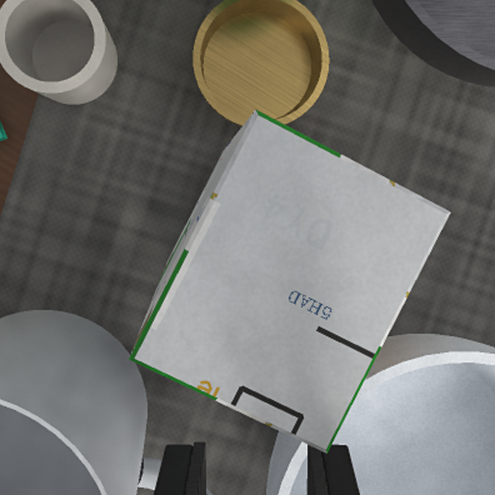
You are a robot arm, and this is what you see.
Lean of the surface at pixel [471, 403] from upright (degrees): 90 deg
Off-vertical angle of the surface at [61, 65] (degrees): 90 deg
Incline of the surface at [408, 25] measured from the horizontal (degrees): 88 deg
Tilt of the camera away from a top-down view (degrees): 7 deg
